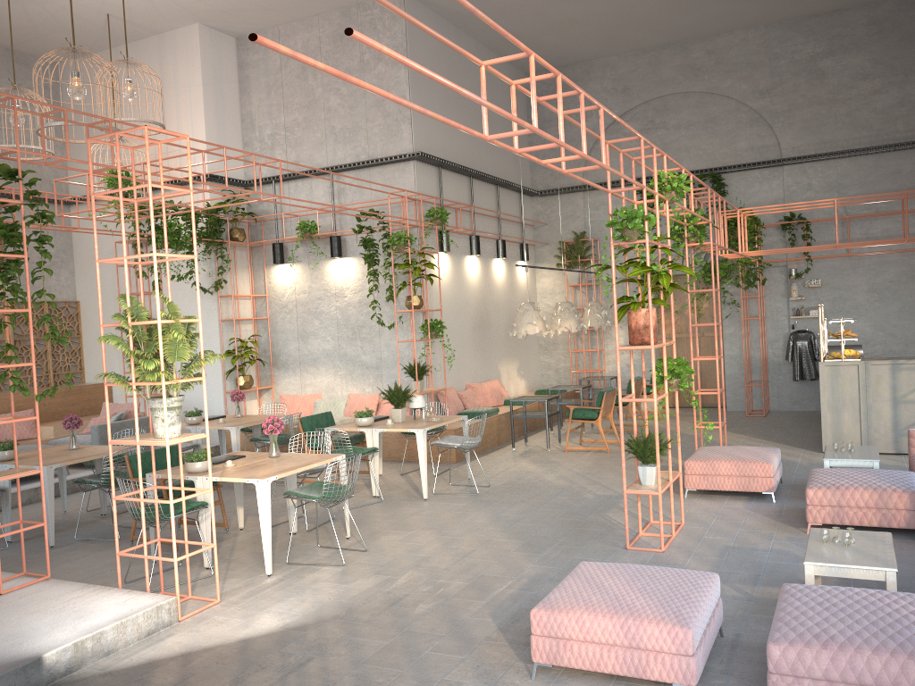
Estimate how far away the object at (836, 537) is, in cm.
527.6
